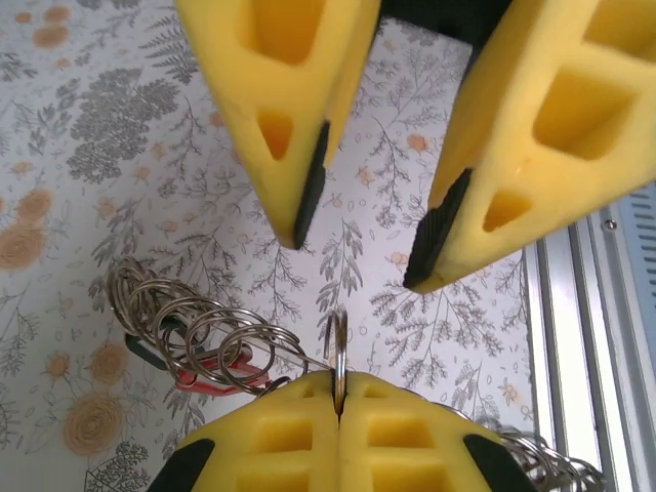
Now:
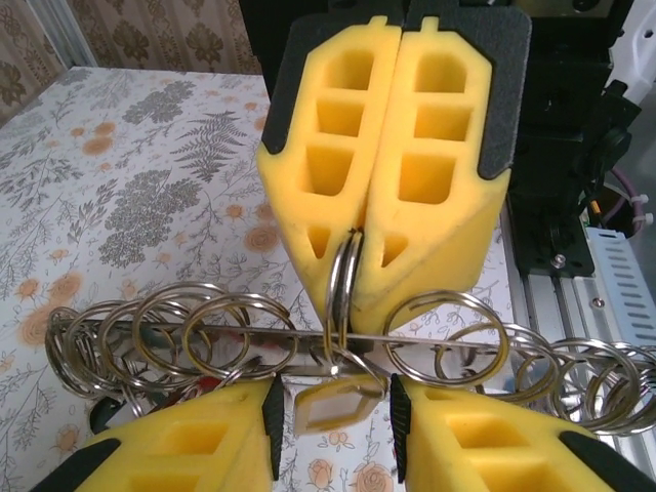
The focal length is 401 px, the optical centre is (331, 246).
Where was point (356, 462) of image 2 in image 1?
hidden
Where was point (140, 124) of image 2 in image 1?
[100, 10]
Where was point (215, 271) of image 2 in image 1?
[201, 187]
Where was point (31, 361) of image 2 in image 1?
[7, 286]
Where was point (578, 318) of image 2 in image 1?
[588, 240]
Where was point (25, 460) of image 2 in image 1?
[16, 385]
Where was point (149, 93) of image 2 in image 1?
out of view
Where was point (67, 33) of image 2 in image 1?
out of view
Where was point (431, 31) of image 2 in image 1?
out of view
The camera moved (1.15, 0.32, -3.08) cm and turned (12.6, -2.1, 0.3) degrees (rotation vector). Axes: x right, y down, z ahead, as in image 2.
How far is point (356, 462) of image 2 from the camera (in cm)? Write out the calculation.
Same point in image 1: hidden, so can't triangulate
Estimated depth: about 29.2 cm
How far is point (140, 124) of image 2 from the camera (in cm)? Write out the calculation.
Same point in image 1: (100, 10)
Lens distortion: small
With the camera's turn undone = (100, 10) rotated by (-12.6, 2.1, -0.3) degrees = (139, 121)
Shift in y = 121 - 124 = -3 px, too small to triangulate
Estimated depth: about 58.1 cm
